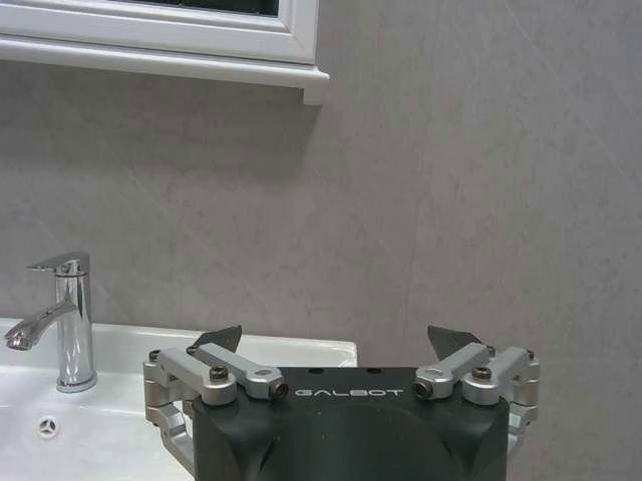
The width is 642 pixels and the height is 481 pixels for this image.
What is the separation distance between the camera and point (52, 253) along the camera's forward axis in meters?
0.602

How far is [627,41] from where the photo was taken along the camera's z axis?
1.979 ft

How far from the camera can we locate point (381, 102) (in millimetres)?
599

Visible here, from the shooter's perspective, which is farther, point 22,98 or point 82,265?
point 22,98

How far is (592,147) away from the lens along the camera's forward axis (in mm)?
621

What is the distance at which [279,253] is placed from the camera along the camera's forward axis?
2.033 feet

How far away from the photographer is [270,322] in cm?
63.2

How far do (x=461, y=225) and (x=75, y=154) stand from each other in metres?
0.607

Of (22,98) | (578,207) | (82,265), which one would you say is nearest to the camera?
(82,265)

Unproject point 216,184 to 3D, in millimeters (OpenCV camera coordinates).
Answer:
(-154, -90, 602)

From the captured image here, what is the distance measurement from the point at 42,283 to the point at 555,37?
881 millimetres

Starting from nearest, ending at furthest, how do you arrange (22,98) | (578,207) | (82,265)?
(82,265)
(22,98)
(578,207)

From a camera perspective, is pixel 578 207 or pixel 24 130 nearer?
pixel 24 130

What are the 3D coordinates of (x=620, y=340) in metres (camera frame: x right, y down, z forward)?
(0.517, 0.165, 0.661)

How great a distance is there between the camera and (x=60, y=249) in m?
0.602

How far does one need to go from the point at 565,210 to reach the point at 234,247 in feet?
1.758

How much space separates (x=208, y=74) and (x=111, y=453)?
496 millimetres

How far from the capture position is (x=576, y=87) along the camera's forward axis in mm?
608

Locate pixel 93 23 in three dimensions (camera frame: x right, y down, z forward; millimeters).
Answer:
(-264, -261, 460)

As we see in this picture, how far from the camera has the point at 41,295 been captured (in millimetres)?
609

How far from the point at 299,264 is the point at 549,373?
46.7 centimetres

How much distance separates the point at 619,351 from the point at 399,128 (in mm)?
534

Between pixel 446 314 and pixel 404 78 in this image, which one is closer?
pixel 404 78
